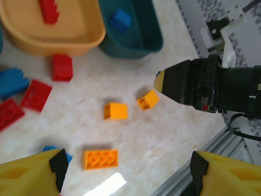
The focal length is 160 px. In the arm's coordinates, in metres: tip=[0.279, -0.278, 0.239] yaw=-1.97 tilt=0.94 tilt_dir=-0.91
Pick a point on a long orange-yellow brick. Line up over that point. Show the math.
Long orange-yellow brick: at (100, 158)
Spot straight below the gripper: (54, 154)
Gap right in the image ≈ 0.078 m
Gap up in the image ≈ -0.006 m
Image right, in the arm's axes = (cos(yaw), sin(yaw)) = (cos(-1.97), sin(-1.97)) = (-0.389, -0.921)
Image up, in the arm's axes = (-sin(yaw), cos(yaw)) = (0.921, -0.389)
Move = gap right × image right + gap up × image up = 0.078 × (-0.389, -0.921) + (-0.006) × (0.921, -0.389) = (-0.036, -0.070) m
New position = tip + move = (0.279, -0.278) + (-0.036, -0.070) = (0.243, -0.348) m
Distance to move = √((-0.036)² + (-0.070)²) = 0.079 m
Lined up before moving (within 0.02 m)? 0.079 ≥ 0.02, so no
